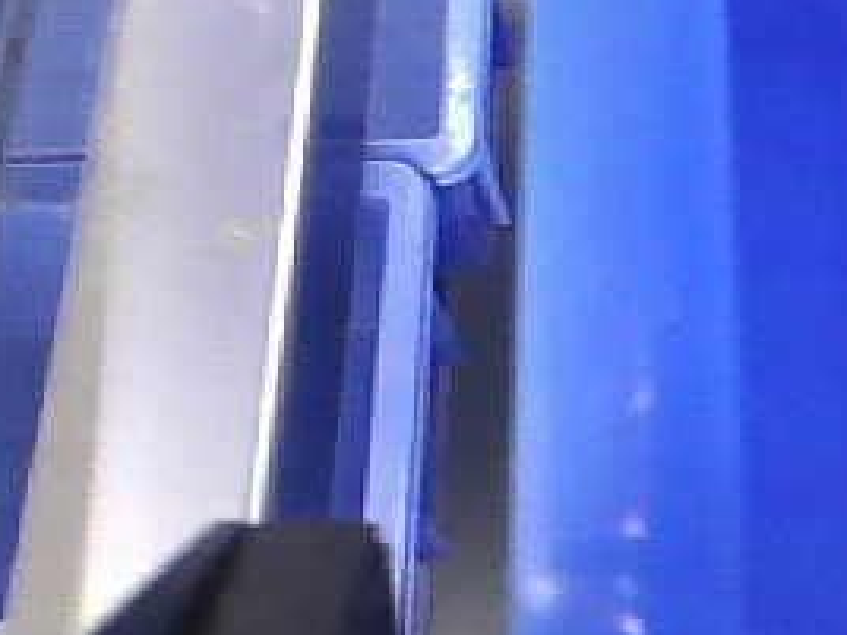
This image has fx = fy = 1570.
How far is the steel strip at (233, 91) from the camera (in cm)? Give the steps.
Actual size: about 3.6 cm
Endpoints: (110, 70), (309, 104)
Size in the image = sqrt((309 - 110)^2 + (104 - 70)^2) = 202 px
Distance from the camera = focal length * actual size / size in the image = 1570 * 3.6 / 202 = 28.0 cm
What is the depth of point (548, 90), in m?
0.152
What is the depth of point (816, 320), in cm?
28.4
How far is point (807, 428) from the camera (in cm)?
27.6
